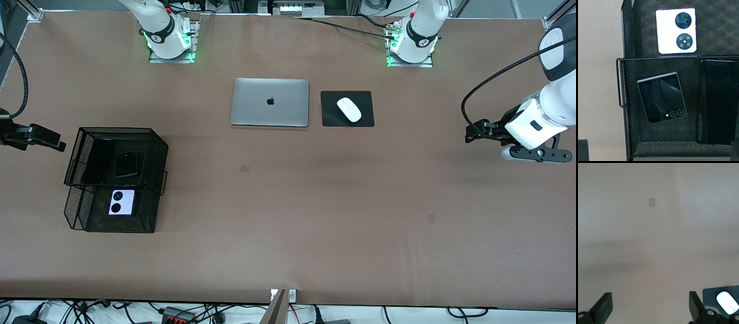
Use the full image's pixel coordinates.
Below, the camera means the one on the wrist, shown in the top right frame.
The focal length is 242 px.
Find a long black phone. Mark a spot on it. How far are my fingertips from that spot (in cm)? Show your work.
Where the fingertips would meet: at (661, 146), depth: about 16.4 cm
Long black phone: at (719, 100), depth: about 43.6 cm
Forward = object depth - fingertip depth = 43.6 - 16.4 = 27.2 cm
Right of the fingertips: about 8.6 cm
Down from the fingertips: about 1.7 cm
Distance = sqrt(forward^2 + right^2 + down^2) = sqrt(27.2^2 + 8.6^2 + 1.7^2) = 28.6 cm
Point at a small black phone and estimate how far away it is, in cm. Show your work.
Position in the image: (661, 98)
Opposite edges: (656, 77), (667, 119)
Span in the image = sqrt((667 - 656)^2 + (119 - 77)^2) = 43 px
Physical span: about 7.9 cm
Depth = focal length * physical span / span in the image = 242 * 7.9 / 43 = 44.5 cm
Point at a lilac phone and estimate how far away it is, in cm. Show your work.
Position in the image: (676, 31)
Opposite edges: (656, 32), (695, 30)
Span in the image = sqrt((695 - 656)^2 + (32 - 30)^2) = 39 px
Physical span: about 7.4 cm
Depth = focal length * physical span / span in the image = 242 * 7.4 / 39 = 45.9 cm
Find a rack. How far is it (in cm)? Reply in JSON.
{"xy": [691, 77], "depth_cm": 43.2}
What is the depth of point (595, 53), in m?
0.56
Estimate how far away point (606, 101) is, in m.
0.58
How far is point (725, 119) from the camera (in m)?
0.44
